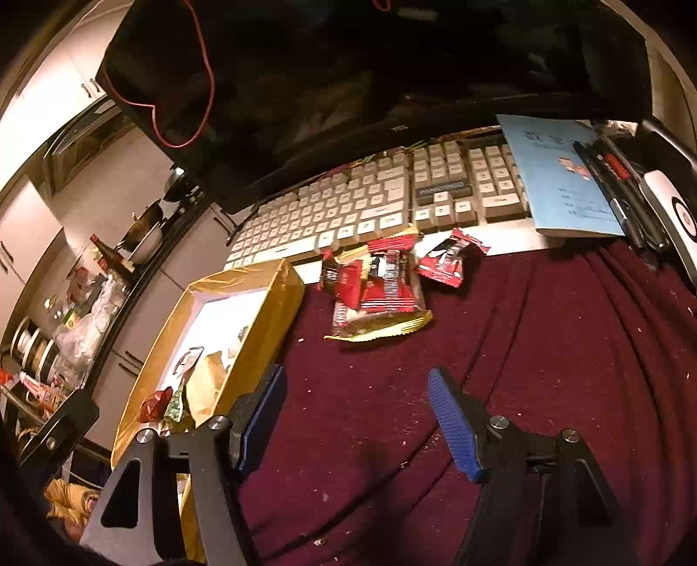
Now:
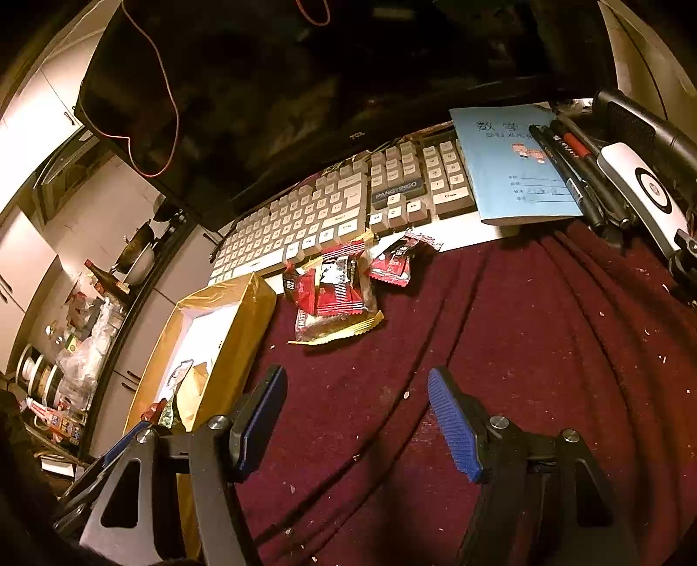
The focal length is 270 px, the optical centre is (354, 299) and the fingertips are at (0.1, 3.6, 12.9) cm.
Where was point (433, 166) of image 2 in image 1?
[481, 169]
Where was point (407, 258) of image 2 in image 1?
[459, 258]
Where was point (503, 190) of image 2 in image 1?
[555, 201]
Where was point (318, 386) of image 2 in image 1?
[358, 386]
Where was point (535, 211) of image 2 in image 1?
[584, 226]
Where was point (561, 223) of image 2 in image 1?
[605, 240]
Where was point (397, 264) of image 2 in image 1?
[449, 264]
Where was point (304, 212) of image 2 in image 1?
[339, 201]
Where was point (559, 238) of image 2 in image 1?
[603, 254]
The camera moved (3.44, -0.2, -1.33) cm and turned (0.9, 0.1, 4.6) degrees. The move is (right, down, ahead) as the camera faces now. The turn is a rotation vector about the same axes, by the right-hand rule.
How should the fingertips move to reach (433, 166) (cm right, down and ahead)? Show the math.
Same point in image 1: (481, 169)
Lens distortion: too large to triangulate
Depth ~ 23.5 cm
Right of the camera ~ 7.8 cm
Down from the camera ~ -13.1 cm
From the fingertips = (right, down, depth) - fingertips = (7.8, -13.1, 23.5) - (0.1, 3.6, 12.9) = (7.7, -16.7, 10.6) cm
Would closing now pinch that exact spot? no
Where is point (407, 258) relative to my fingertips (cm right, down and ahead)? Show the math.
Same point in image 1: (459, 258)
Lens distortion: too large to triangulate
Depth ~ 20.0 cm
Right of the camera = (x - centre x) * depth / focal length = (407 - 354) * 20.0 / 270 = 3.9 cm
Down from the camera = (y - centre y) * depth / focal length = (258 - 299) * 20.0 / 270 = -3.0 cm
From the fingertips = (right, down, depth) - fingertips = (3.9, -3.0, 20.0) - (0.1, 3.6, 12.9) = (3.8, -6.6, 7.1) cm
Would closing now pinch that exact spot? no
